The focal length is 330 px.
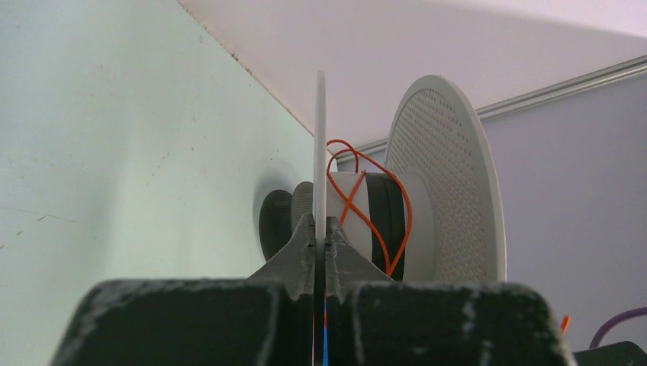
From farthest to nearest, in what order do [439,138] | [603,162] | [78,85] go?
1. [603,162]
2. [78,85]
3. [439,138]

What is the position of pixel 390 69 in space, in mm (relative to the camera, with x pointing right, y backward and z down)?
(149, -760, -264)

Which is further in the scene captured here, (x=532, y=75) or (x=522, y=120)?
(x=522, y=120)

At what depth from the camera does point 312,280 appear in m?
0.079

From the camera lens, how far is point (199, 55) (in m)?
0.543

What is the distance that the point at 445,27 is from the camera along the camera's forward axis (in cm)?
66.9

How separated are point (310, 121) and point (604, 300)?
796 millimetres

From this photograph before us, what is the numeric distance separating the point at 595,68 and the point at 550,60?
0.148 metres

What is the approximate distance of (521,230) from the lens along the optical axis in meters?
0.816

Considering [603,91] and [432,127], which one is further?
[603,91]

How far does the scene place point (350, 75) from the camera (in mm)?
764

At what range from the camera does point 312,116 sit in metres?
0.890

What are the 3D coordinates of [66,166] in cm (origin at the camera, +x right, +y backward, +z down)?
(-24.5, -30.7, -1.6)

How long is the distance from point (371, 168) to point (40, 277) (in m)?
0.890

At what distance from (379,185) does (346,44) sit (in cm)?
57.4

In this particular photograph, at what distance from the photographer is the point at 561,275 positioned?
0.749 m

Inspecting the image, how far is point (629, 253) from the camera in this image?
71.0 centimetres
